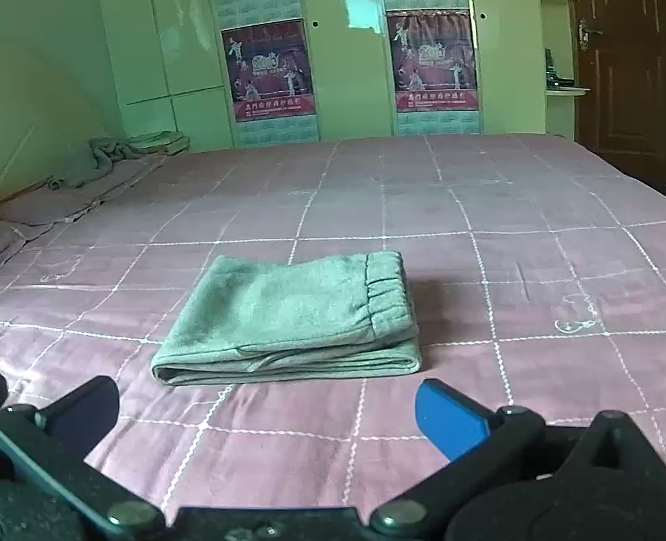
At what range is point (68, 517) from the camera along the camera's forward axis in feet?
0.155

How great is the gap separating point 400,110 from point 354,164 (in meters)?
1.034

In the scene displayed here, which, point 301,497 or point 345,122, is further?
point 345,122

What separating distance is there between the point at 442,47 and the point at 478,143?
2.885 ft

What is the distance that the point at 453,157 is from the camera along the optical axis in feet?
4.108

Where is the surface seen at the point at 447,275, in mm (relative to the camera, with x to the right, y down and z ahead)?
(171, 7, 666)

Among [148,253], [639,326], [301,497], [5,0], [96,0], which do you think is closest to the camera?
[301,497]

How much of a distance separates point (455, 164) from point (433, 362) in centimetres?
83.0

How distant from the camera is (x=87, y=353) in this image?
55.3 centimetres

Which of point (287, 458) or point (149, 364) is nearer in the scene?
point (287, 458)

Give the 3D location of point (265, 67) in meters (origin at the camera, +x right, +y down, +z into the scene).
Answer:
(-0.310, -1.008, 2.083)

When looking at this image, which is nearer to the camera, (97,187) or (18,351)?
(18,351)

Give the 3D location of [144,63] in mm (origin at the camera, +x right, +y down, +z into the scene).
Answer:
(-968, -1109, 2087)

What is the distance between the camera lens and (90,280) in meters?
0.788

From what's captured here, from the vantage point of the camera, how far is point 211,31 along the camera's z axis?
200.2 cm

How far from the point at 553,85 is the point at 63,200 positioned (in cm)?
246.2

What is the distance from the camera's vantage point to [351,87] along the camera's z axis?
6.913ft

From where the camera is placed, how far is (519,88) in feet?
6.676

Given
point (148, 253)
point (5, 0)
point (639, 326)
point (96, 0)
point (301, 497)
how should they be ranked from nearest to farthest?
point (301, 497)
point (639, 326)
point (148, 253)
point (5, 0)
point (96, 0)

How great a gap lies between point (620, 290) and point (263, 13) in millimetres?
2019

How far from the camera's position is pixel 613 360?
1.472 feet

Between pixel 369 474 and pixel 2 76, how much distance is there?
1.785 meters

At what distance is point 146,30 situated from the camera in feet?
6.564
